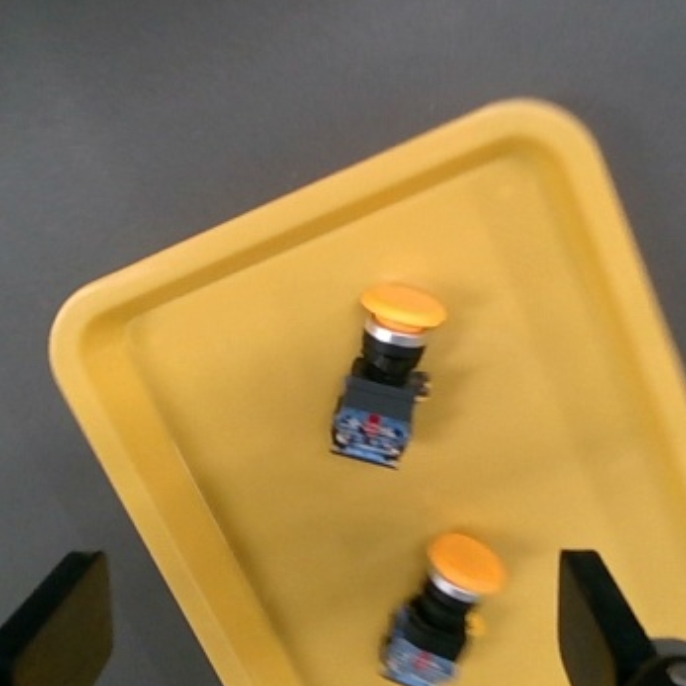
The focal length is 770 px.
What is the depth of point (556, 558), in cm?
39.0
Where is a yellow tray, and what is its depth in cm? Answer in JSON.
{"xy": [202, 358], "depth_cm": 37.9}
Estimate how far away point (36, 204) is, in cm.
37.1
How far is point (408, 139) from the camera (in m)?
0.35
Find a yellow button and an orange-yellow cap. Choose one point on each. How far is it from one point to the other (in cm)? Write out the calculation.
Yellow button: pixel (463, 560), depth ≈ 37.0 cm
Orange-yellow cap: pixel (400, 309), depth ≈ 33.3 cm
Difference across the image ≈ 12.6 cm
Depth difference = 37.0 - 33.3 = 3.7 cm
Distance = √(difference across the image² + depth difference²) = √(12.6² + 3.7²) = 13.1 cm
